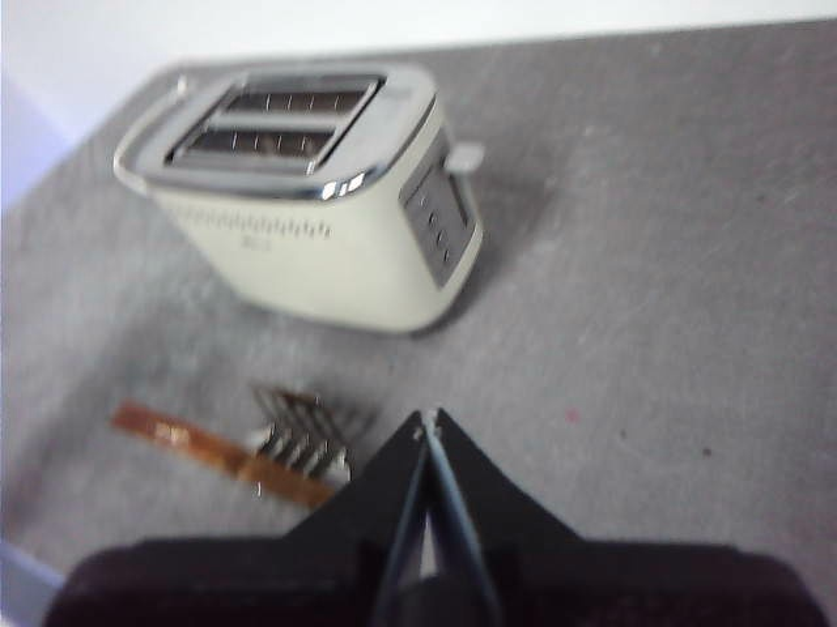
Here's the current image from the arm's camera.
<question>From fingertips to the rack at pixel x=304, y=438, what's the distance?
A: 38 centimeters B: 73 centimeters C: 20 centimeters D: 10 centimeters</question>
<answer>A: 38 centimeters</answer>
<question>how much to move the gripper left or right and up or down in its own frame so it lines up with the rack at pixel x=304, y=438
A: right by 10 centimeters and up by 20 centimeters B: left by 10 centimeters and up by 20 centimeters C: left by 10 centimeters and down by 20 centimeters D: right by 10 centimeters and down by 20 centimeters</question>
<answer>C: left by 10 centimeters and down by 20 centimeters</answer>
